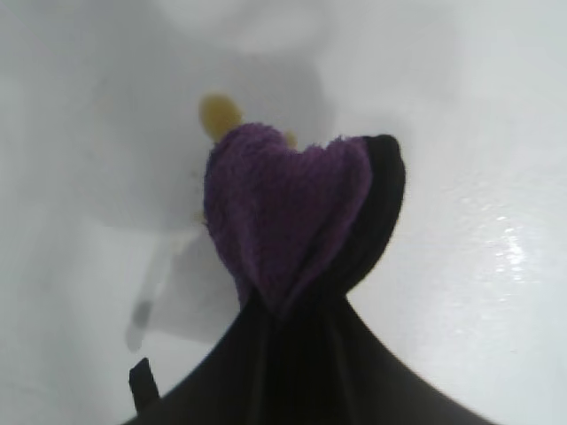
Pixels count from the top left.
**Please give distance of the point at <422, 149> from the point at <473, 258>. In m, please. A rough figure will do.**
0.04 m

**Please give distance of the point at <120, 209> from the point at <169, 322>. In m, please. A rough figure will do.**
0.05 m

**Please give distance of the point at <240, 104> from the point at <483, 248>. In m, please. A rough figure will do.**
0.10 m

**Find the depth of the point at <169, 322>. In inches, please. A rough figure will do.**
7 in

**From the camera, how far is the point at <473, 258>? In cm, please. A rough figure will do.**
16 cm

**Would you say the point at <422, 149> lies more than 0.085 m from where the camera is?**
yes

